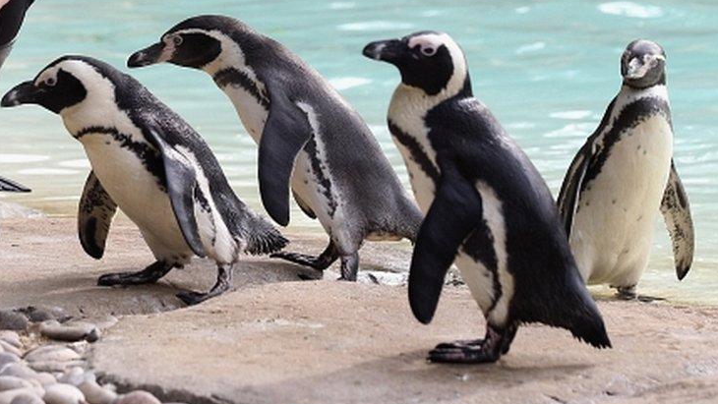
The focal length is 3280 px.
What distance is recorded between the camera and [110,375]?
677 cm

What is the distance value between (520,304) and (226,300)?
1.42 meters

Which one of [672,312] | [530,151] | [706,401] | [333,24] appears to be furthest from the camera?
[333,24]

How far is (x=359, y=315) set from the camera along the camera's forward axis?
7.78m

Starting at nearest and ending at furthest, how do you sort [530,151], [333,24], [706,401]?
1. [706,401]
2. [530,151]
3. [333,24]

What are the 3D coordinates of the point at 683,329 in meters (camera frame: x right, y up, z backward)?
(0.76, -0.30, -7.71)

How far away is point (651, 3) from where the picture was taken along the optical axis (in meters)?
24.2

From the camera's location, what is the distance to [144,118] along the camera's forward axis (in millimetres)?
8772

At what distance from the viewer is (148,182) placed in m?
8.75

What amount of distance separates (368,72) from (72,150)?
5046 mm

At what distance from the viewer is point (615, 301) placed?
9041 mm

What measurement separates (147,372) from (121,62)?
14464 millimetres

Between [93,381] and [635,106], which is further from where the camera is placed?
[635,106]

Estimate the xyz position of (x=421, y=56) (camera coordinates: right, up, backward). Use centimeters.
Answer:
(13, 31, -704)

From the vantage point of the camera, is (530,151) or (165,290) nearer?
(165,290)

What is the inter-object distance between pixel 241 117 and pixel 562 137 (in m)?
7.34

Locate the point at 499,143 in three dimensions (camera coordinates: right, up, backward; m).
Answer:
(0.29, 0.12, -6.89)

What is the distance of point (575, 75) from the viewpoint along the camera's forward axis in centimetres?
2026

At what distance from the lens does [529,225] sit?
6810mm

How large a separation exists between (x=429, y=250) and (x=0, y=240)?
384 centimetres

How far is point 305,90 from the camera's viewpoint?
30.5 feet

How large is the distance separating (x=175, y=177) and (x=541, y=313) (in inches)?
75.3

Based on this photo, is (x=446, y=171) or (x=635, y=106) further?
(x=635, y=106)
